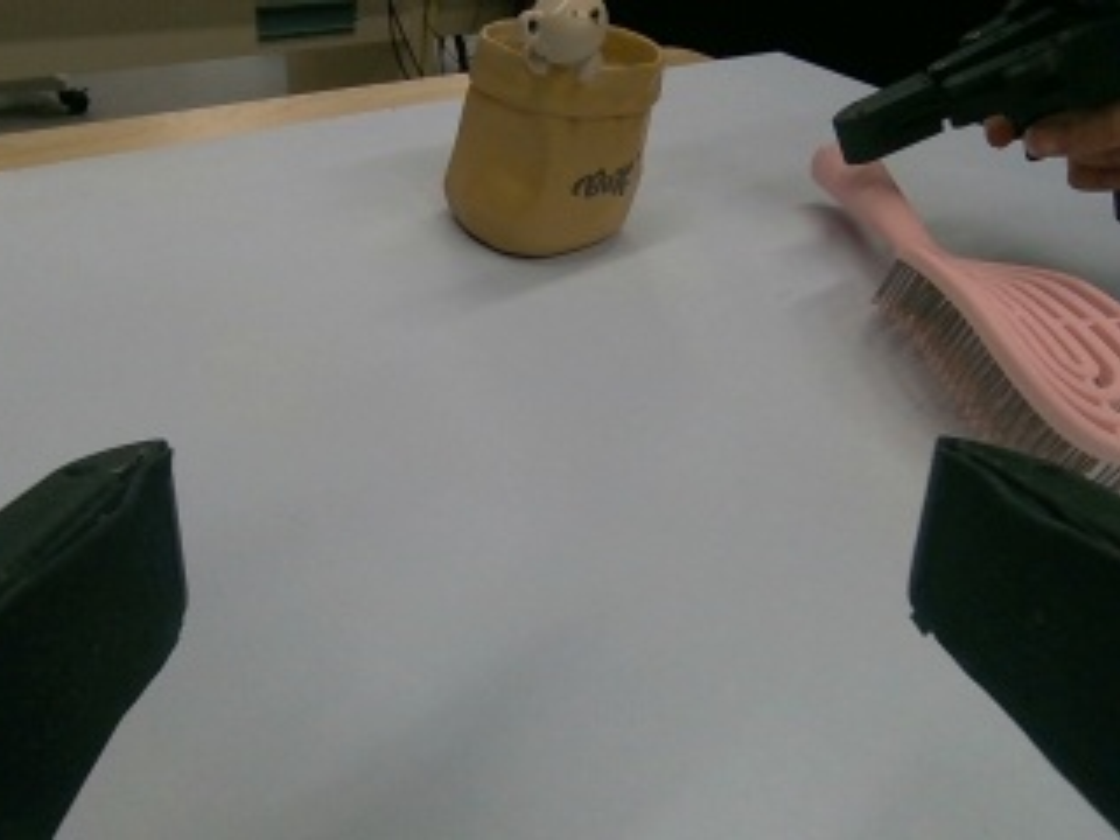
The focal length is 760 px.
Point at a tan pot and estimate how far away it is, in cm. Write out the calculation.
Position in the image: (551, 134)
Endpoints: (462, 117), (643, 159)
Span in the image = √((643 − 462)² + (159 − 117)²) = 186 px
Actual span ≈ 7.7 cm
Depth = focal length × actual span / span in the image = 760 × 7.7 / 186 = 31.5 cm
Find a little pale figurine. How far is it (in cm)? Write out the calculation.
Position in the image: (565, 43)
Endpoints: (526, 40), (603, 40)
Span in the image = 603 − 526 = 77 px
Actual span ≈ 2.7 cm
Depth = focal length × actual span / span in the image = 760 × 2.7 / 77 = 26.6 cm
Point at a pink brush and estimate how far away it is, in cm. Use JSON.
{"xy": [1076, 390], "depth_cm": 23.4}
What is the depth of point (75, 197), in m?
0.324
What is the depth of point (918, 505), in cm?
23.0
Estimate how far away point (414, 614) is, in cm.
18.2
